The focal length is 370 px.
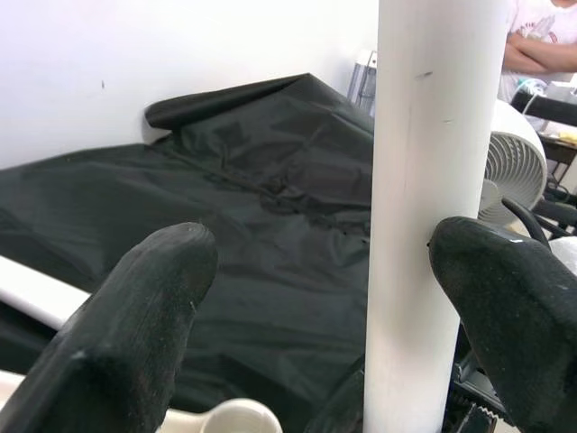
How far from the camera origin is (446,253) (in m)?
0.088

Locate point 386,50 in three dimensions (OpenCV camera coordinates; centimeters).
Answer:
(2.3, -4.1, 9.1)

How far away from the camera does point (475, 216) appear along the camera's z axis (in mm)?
102

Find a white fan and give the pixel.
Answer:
[515,171]

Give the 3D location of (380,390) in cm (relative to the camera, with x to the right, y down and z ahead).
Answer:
(3.0, 6.0, 12.5)

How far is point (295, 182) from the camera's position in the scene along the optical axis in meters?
0.643

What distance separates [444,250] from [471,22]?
0.171 feet

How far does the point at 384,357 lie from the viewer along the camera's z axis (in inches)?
4.65

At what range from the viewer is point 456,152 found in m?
0.090

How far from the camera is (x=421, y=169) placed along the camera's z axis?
0.307 feet

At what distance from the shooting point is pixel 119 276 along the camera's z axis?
67 mm

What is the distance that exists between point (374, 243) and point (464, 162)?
3.5 cm

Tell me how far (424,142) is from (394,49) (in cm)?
2.3

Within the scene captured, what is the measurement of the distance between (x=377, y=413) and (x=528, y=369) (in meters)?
0.081

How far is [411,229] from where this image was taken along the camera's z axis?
0.101 m

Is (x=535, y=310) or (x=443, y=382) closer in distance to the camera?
(x=535, y=310)

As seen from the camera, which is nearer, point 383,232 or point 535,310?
point 535,310
